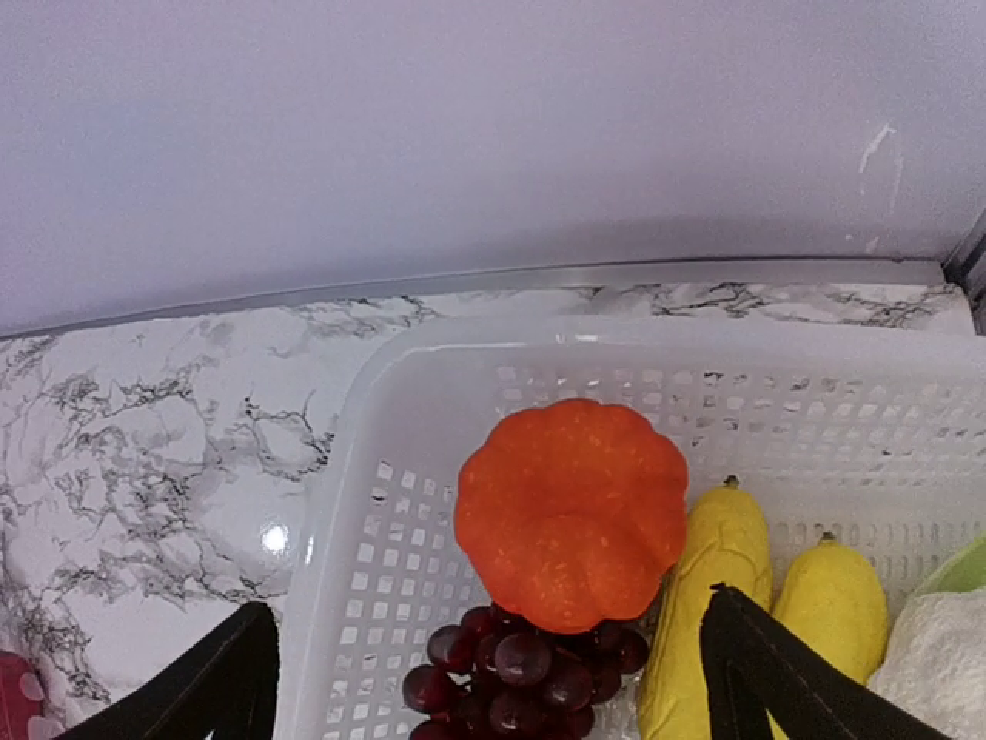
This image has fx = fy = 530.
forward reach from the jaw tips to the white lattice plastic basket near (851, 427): 7.7cm
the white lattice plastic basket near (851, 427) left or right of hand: Right
